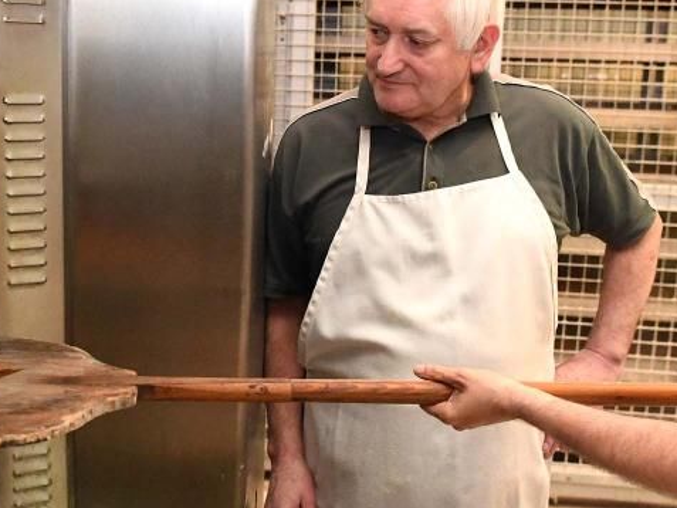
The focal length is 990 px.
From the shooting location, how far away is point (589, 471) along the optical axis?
3.59 m

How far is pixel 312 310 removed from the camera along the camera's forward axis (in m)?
1.73

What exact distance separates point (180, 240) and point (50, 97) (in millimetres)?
298

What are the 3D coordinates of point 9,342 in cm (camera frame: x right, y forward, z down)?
(-43, 127, 12)

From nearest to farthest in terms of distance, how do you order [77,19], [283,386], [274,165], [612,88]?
[283,386]
[77,19]
[274,165]
[612,88]

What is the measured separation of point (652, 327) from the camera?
11.5ft

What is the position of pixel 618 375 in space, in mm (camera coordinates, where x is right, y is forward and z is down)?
(531, 1968, 233)

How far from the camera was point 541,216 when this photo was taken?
1.73 meters

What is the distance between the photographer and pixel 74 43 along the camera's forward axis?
4.84ft

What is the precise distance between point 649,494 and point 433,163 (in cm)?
242

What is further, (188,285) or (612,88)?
(612,88)

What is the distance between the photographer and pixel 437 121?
1.74m

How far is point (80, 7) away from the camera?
1.47 m

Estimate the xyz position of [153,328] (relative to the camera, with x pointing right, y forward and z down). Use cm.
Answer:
(-30, 157, 12)

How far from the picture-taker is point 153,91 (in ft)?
4.92

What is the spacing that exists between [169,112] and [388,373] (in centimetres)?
56

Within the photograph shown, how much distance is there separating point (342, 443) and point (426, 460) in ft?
0.47

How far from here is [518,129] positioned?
5.82 feet

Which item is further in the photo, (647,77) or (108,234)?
(647,77)

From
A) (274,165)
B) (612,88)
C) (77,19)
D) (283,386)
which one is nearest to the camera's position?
(283,386)

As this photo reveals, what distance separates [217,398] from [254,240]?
0.46 meters

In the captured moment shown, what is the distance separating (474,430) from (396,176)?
448 mm
